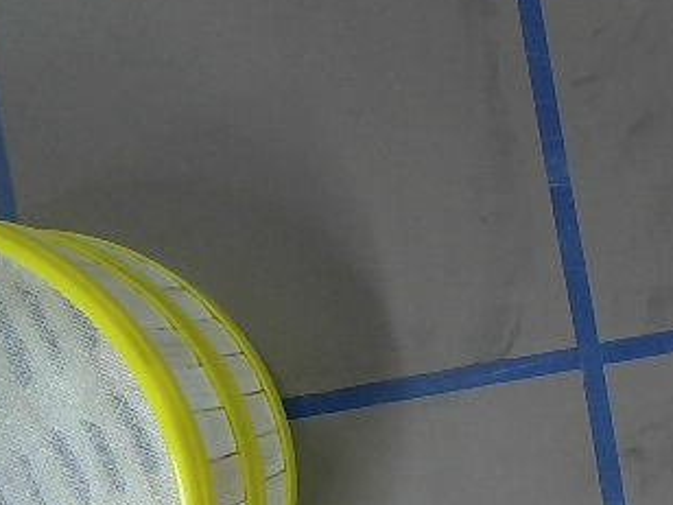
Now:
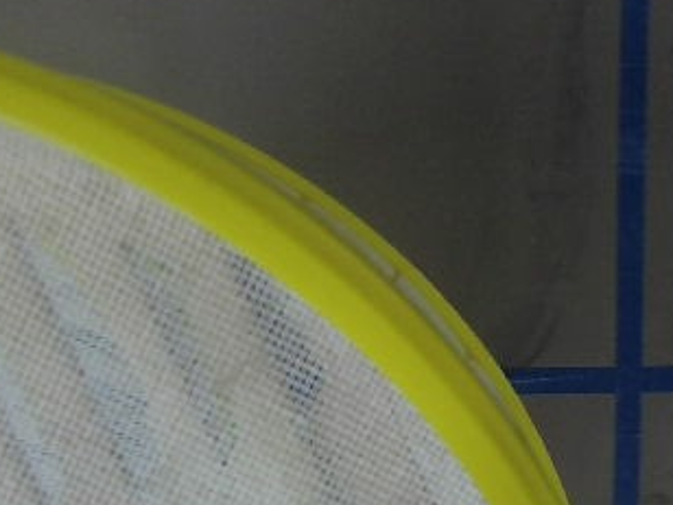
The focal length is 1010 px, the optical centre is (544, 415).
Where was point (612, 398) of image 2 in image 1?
[580, 373]
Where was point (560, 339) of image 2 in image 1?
[527, 333]
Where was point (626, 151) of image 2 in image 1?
[553, 171]
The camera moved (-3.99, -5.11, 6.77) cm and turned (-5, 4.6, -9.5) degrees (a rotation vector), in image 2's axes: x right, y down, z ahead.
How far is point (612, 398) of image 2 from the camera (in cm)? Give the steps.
In image 1: (580, 373)
Lens distortion: small
Corrected for the turn = (580, 373) rotated by (5, -4.6, 9.5) degrees = (513, 284)
Shift in y = 284 - 398 = -114 px
Pixels from centre = 284 - 415 = -131 px
Depth = (focal length * move down - pixels from centre * move ahead) / shift = (1010 * (-5.11) - (-131) * 6.77) / (-114) = (-5161.1 - (-886.87)) / (-114) = -4274.23 / (-114) = 37.5 cm
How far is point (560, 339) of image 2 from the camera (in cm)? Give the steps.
In image 1: (527, 333)
Lens distortion: small
Corrected for the turn = (527, 333) rotated by (5, -4.6, 9.5) degrees = (467, 235)
Shift in y = 235 - 339 = -104 px
Pixels from centre = 235 - 415 = -180 px
Depth = (focal length * move down - pixels from centre * move ahead) / shift = (1010 * (-5.11) - (-180) * 6.77) / (-104) = (-5161.1 - (-1218.6)) / (-104) = -3942.5 / (-104) = 37.9 cm
